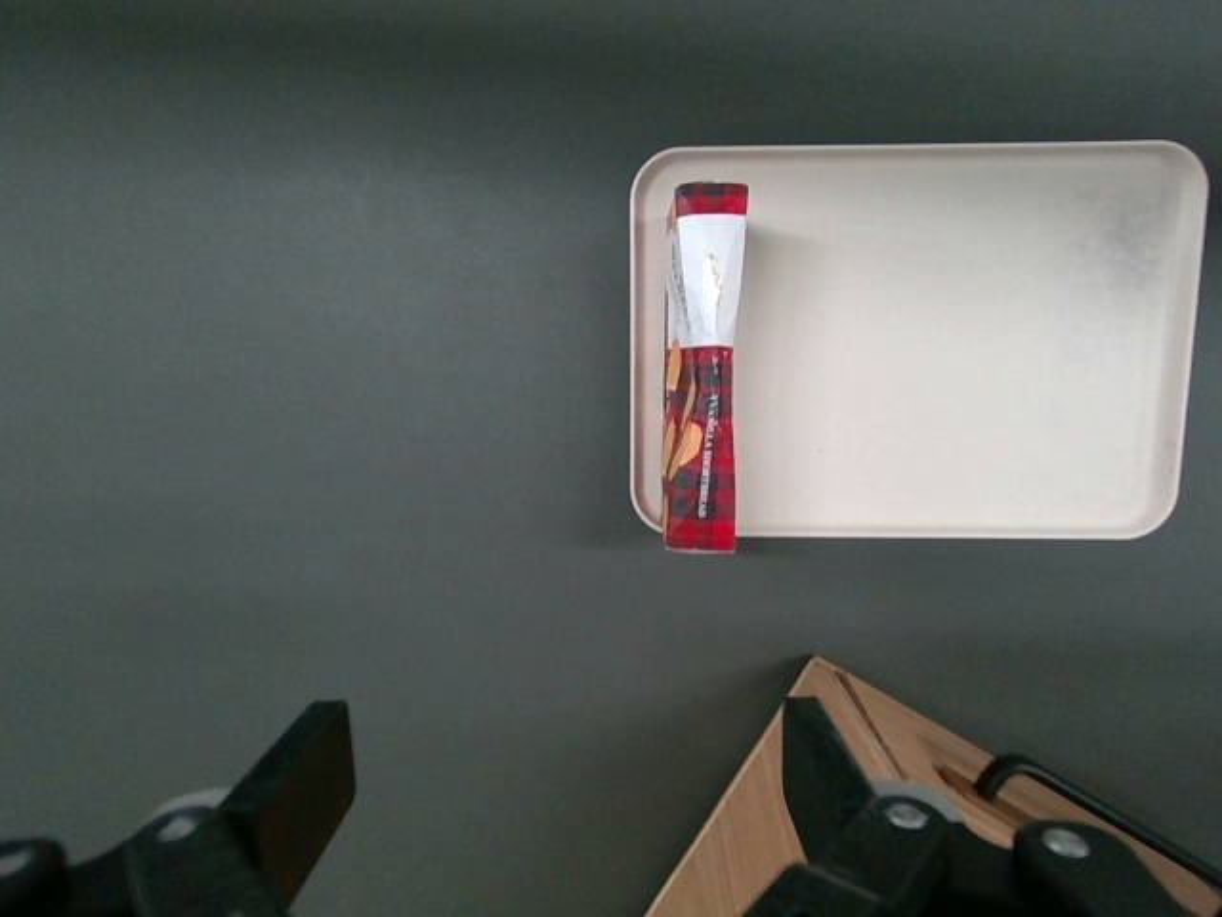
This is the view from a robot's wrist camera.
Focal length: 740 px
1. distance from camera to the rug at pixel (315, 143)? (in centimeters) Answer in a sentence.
I can't spot any rug.
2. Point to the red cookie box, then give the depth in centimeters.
(699, 375), 46.1 cm
